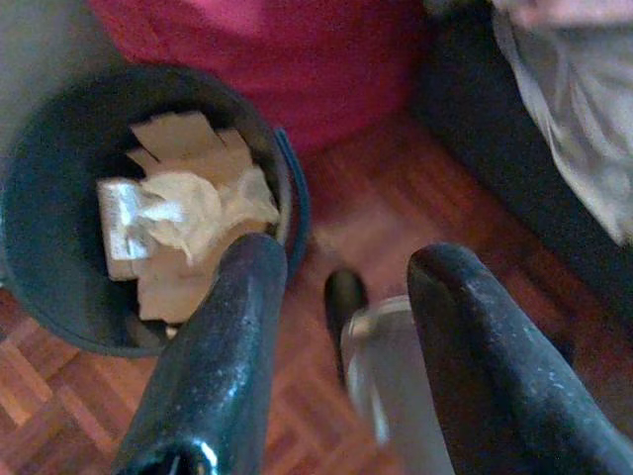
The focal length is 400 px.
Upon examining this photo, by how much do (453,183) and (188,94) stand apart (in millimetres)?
450

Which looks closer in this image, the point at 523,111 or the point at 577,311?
the point at 523,111

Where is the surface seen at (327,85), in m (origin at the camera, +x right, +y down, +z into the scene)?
(0.015, -0.201, 0.518)

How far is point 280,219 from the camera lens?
0.412 m

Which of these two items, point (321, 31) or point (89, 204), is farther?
point (89, 204)

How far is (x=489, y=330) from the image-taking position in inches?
2.56

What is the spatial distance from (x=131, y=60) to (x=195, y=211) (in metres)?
0.188

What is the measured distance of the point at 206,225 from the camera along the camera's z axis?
0.527 metres

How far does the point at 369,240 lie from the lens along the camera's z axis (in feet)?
2.195

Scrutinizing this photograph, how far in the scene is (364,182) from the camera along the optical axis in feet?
2.231

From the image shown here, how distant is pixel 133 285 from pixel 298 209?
272mm

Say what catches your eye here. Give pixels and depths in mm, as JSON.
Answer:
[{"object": "wooden parquet floor", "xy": [376, 218], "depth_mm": 673}, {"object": "dark round bin", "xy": [59, 178], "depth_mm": 467}]

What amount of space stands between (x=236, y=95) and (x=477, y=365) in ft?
1.317

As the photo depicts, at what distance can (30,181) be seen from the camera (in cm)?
42.9

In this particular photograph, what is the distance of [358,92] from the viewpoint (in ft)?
1.869

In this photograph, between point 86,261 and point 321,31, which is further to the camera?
point 86,261

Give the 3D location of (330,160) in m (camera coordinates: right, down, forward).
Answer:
(0.025, -0.135, 0.687)

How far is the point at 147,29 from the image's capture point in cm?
34.2
